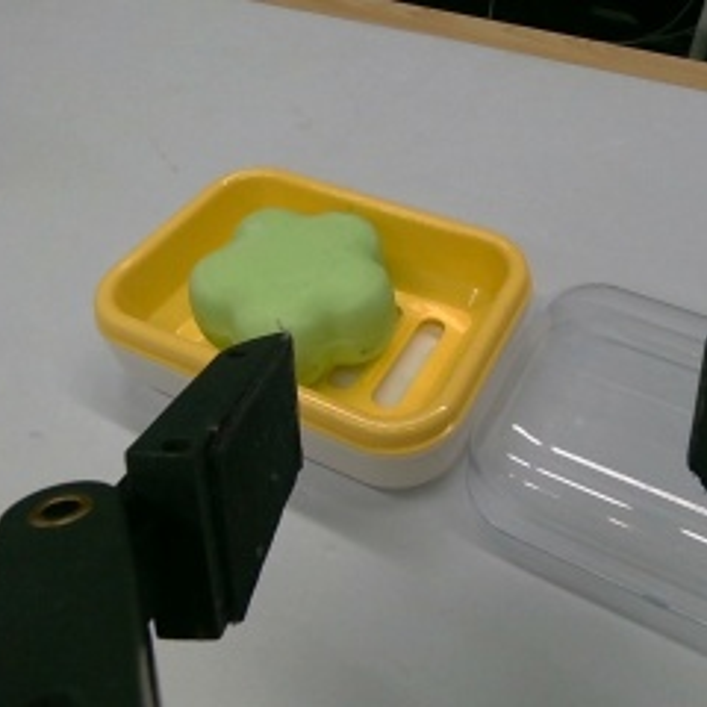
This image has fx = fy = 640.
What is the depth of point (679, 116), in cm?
33.8
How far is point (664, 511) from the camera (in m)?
0.193
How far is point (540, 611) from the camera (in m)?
0.175
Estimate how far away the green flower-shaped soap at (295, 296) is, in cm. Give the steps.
True size ≈ 6.3 cm
Endpoints: (190, 296), (393, 296)
Size in pixels = 393 − 190 = 203 px
Depth = focal length × true size / size in pixels = 640 × 6.3 / 203 = 19.9 cm
